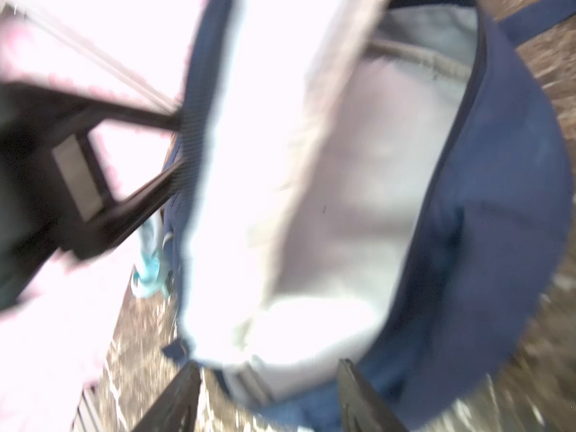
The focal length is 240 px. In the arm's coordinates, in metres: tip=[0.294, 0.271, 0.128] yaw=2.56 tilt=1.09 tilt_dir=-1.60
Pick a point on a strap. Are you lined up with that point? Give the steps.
Strap: at (538, 17)
Where the gripper would land, going straight down: (383, 338)
Gap right in the image ≈ 0.136 m
Gap up in the image ≈ 0.195 m
Image right, in the arm's axes = (cos(yaw), sin(yaw)) = (cos(2.56), sin(2.56)) = (-0.836, 0.549)
Image up, in the arm's axes = (-sin(yaw), cos(yaw)) = (-0.549, -0.836)
Move = gap right × image right + gap up × image up = 0.136 × (-0.836, 0.549) + 0.195 × (-0.549, -0.836) = (-0.221, -0.088) m
Target = tip + move = (0.294, 0.271) + (-0.221, -0.088) = (0.073, 0.183) m
Distance to move = √((-0.221)² + (-0.088)²) = 0.238 m
Lined up (within 0.02 m)? 0.238 ≥ 0.02, so no
